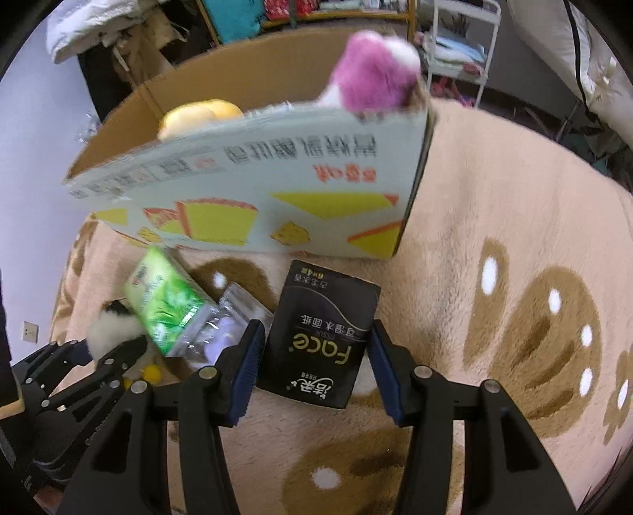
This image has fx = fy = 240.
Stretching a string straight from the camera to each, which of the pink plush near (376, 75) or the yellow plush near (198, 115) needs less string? The pink plush.
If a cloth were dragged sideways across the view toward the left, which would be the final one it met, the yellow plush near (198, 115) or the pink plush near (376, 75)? The yellow plush.
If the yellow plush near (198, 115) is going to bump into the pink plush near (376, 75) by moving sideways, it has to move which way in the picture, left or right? Right.
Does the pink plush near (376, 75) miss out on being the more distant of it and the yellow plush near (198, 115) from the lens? Yes.
